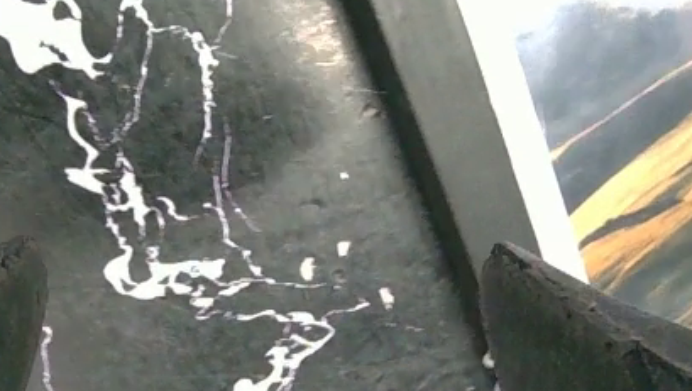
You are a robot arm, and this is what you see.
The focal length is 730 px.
(1) Which sits closer to the camera, the spot at <584, 93> or the spot at <97, 139>, in this frame?
Solution: the spot at <97, 139>
(2) farther from camera: the spot at <430, 271> than the spot at <324, 44>?
Solution: yes
(3) Which lies at the greater depth: the spot at <87, 132> or the spot at <494, 114>?
Solution: the spot at <494, 114>
(4) Checking: how far is the spot at <154, 60> from my camera right now? Use centimeters. Round it. Don't use digits.
Solution: seventeen centimetres
(5) Measure the spot at <494, 114> to the spot at <154, 60>, straight line. Use centimeters. Round it. Don't use digits.
Solution: ten centimetres
